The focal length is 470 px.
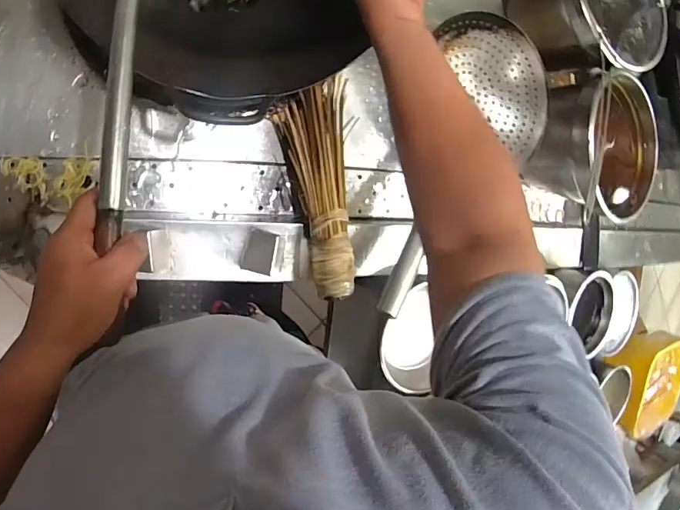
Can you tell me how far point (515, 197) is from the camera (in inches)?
14.19

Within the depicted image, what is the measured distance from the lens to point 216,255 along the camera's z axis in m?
0.599

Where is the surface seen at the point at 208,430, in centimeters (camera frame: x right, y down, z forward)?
(-7.4, 10.9, 26.8)

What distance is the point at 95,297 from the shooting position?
0.297m

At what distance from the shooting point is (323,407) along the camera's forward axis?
0.281 meters

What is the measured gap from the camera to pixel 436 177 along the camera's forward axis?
37.2cm

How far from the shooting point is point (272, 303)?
1.412 meters

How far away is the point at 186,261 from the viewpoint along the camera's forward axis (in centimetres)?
58.7

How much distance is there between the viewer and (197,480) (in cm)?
22.3

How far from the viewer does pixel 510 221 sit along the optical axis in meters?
0.356
